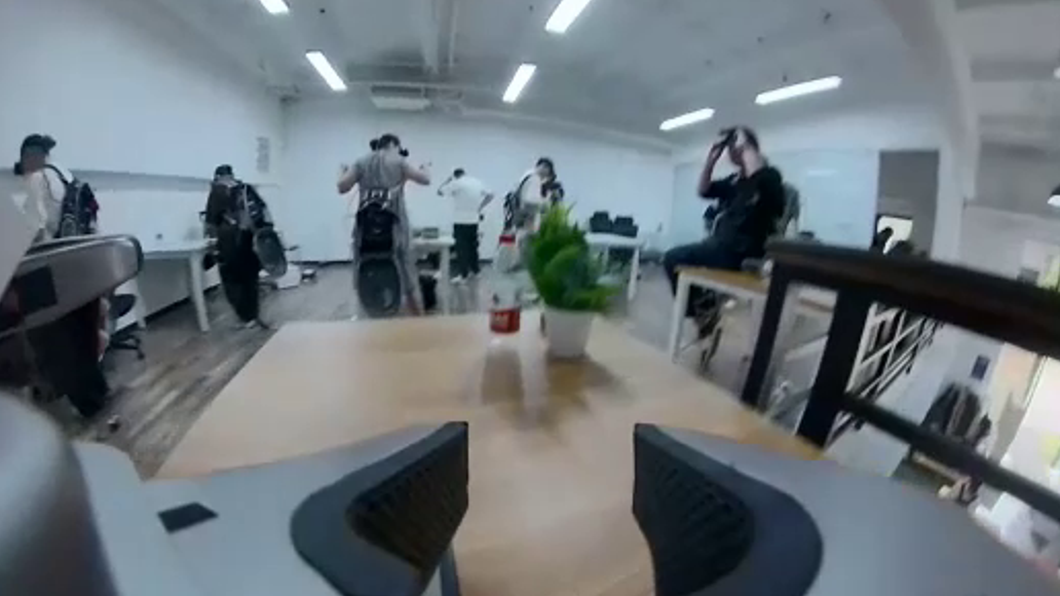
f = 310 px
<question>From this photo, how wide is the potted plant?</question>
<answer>0.113 meters</answer>
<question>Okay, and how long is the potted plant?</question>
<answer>0.256 meters</answer>
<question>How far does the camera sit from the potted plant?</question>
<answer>0.515 meters</answer>
